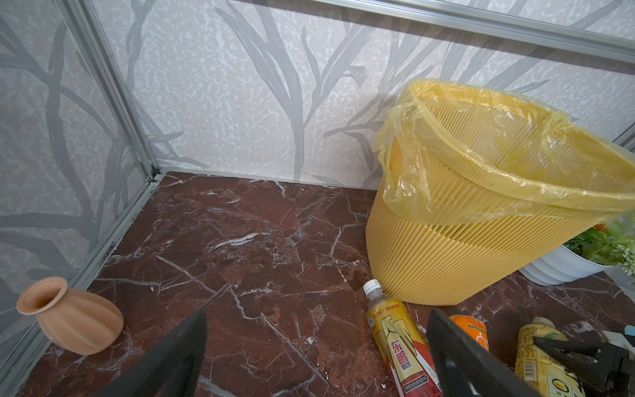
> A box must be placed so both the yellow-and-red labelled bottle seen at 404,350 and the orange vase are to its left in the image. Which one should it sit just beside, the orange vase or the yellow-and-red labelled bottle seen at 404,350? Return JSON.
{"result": "the yellow-and-red labelled bottle"}
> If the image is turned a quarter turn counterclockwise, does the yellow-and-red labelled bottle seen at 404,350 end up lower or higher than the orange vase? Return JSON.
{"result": "higher"}
